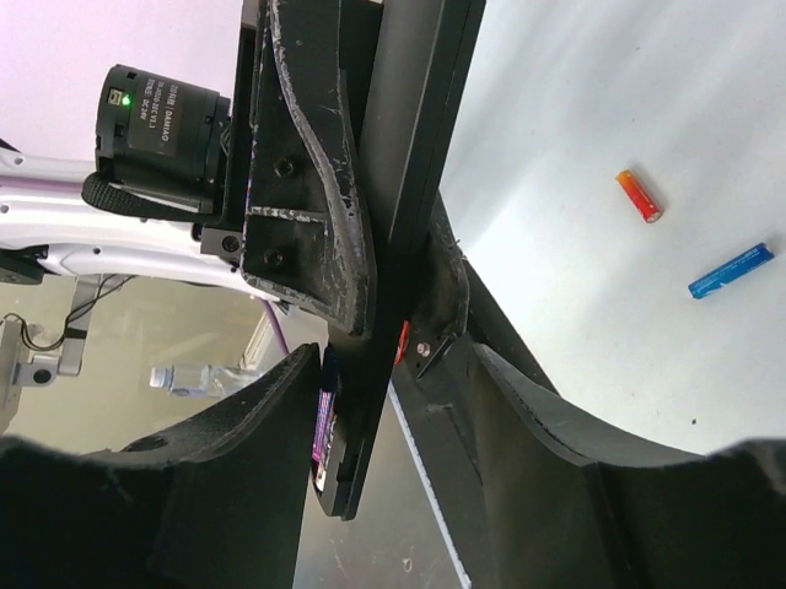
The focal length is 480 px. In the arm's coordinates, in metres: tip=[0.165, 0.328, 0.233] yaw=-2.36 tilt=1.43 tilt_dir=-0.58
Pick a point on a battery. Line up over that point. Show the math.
Battery: at (647, 207)
Spot straight below the gripper: (721, 420)
Offset right in the image ~ -0.003 m
Offset up in the image ~ 0.135 m
Image right, in the arm's axes = (cos(yaw), sin(yaw)) = (cos(-2.36), sin(-2.36)) = (-0.710, -0.704)
Image up, in the arm's axes = (-sin(yaw), cos(yaw)) = (0.704, -0.710)
Move = offset right * image right + offset up * image up = -0.003 * (-0.710, -0.704) + 0.135 * (0.704, -0.710) = (0.097, -0.094) m
New position = tip + move = (0.165, 0.328) + (0.097, -0.094) = (0.262, 0.234) m
Length of the move = sqrt(0.097**2 + (-0.094)**2) = 0.135 m
Lined up to begin with (within 0.02 m)? 0.135 >= 0.02, so no
